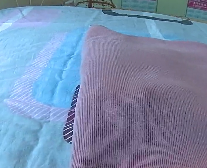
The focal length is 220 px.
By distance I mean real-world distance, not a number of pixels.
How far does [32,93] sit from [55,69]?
63mm

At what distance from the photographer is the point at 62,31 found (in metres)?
0.426

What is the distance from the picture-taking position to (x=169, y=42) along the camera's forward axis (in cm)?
34.0

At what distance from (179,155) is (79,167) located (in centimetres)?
7.4

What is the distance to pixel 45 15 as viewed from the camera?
0.521 m

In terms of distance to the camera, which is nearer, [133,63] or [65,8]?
[133,63]

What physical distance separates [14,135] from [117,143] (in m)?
0.101

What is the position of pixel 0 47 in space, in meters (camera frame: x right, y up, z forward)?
(-0.180, 0.070, 0.357)

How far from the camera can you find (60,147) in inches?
7.27

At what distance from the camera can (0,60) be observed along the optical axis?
1.046ft

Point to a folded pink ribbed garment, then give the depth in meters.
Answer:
(166, 107), 0.181 meters

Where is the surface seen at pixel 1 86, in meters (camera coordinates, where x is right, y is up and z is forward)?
(-0.130, 0.001, 0.260)

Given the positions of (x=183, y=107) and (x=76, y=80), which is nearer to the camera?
(x=183, y=107)

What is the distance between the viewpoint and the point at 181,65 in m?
0.258

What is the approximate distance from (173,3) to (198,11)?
307 mm

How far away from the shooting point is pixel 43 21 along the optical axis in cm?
47.9

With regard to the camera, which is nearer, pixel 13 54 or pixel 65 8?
pixel 13 54

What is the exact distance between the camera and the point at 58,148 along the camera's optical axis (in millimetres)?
183
